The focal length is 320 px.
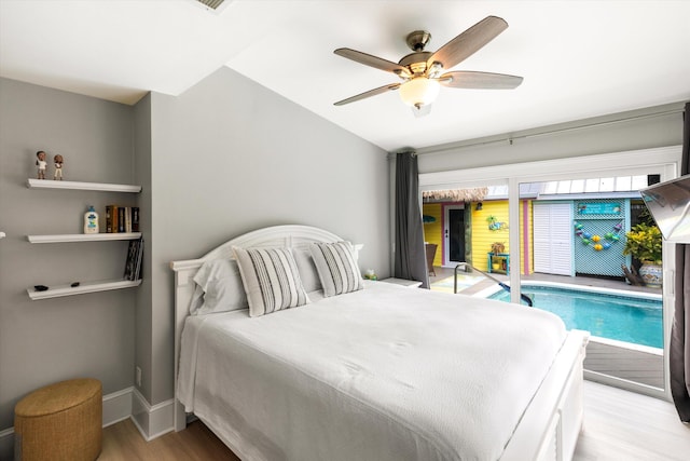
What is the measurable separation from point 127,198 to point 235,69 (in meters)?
1.32

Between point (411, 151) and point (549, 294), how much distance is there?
7.33 feet

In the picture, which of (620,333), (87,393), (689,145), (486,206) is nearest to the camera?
(87,393)

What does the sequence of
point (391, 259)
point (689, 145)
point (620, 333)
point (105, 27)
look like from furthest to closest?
point (391, 259) → point (620, 333) → point (689, 145) → point (105, 27)

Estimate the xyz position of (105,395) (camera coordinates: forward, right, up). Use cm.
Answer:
(224, -169, -116)

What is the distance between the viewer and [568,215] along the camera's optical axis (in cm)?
312

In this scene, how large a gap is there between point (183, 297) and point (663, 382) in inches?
149

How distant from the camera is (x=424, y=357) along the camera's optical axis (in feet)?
4.77

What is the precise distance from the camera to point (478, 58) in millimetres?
2215

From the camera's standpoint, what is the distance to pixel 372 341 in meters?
1.68

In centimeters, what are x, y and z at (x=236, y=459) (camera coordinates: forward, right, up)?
(191, -65, -137)

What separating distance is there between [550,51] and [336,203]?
225 cm

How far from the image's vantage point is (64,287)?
2000mm

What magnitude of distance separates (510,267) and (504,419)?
2.62 m

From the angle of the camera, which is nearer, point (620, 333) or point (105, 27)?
point (105, 27)

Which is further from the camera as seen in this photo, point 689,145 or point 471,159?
point 471,159

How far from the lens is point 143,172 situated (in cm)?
222

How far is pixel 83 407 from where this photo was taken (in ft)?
5.94

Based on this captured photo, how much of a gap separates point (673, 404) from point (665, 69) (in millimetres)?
2463

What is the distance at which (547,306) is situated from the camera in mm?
3316

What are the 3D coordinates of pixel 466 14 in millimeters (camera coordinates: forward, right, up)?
(1847, 702, 1247)

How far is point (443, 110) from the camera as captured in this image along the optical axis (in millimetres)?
2988

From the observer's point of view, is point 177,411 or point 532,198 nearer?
point 177,411
